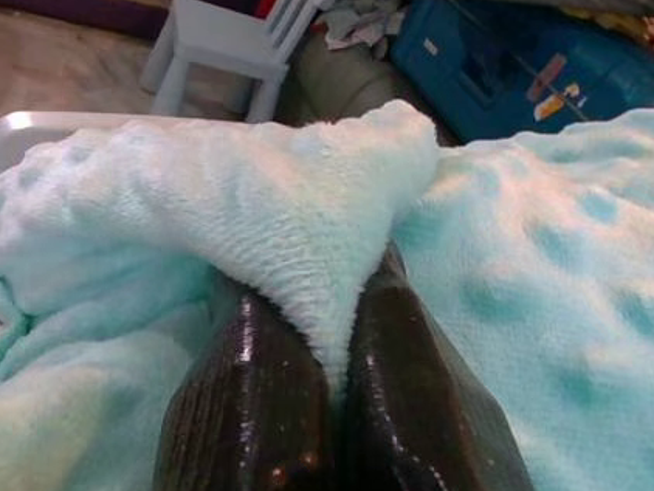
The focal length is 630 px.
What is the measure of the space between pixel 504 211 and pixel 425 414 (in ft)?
0.194

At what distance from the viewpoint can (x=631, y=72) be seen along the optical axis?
94.8 cm

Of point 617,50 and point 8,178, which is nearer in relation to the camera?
point 8,178

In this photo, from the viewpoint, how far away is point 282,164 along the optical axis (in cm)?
8.6

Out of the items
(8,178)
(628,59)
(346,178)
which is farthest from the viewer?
(628,59)

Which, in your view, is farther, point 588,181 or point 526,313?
point 588,181

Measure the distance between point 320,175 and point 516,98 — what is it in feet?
3.546

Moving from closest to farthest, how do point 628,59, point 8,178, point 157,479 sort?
point 157,479 < point 8,178 < point 628,59

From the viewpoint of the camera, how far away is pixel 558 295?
0.330 ft

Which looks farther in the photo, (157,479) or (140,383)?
(140,383)

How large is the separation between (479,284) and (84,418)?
0.062 m

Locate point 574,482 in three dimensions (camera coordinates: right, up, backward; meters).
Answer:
(0.031, -0.030, -0.085)

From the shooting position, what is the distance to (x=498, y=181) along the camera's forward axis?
118mm

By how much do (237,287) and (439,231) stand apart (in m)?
0.043

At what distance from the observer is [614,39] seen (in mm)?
1043

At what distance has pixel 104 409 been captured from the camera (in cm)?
8.5

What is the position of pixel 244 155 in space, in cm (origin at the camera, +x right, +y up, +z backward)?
(-1.2, 1.3, -9.0)

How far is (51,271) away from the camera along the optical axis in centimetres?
11.3

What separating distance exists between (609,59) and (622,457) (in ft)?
3.315

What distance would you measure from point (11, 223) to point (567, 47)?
41.18 inches

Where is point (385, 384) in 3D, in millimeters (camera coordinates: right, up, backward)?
(6, -14, -65)

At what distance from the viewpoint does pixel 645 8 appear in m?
1.015

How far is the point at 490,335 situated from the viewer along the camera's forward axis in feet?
0.327
